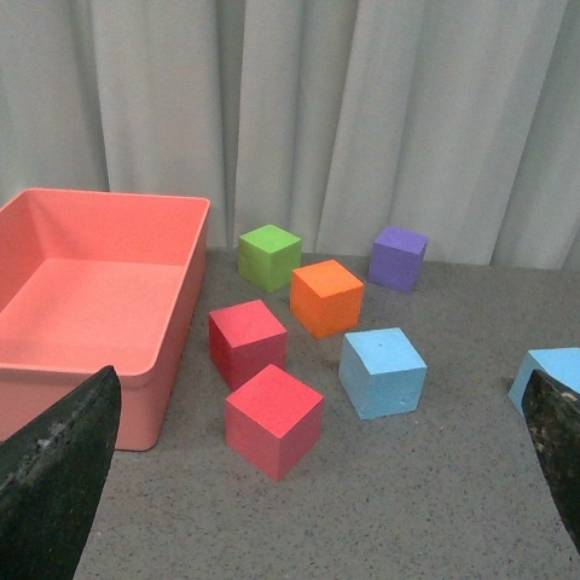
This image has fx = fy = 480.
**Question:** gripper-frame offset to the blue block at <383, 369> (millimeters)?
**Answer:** 90 millimetres right / 208 millimetres down / 266 millimetres forward.

